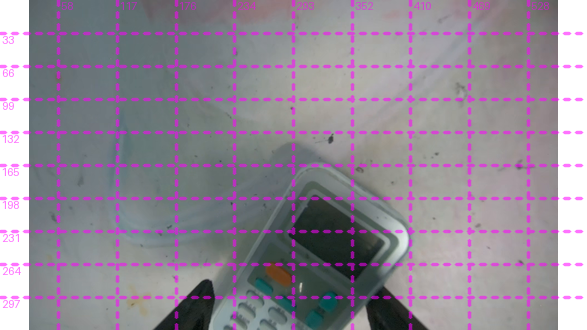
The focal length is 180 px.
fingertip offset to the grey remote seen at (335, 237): Right 2.2 centimeters; up 3.0 centimeters; forward 0.0 centimeters
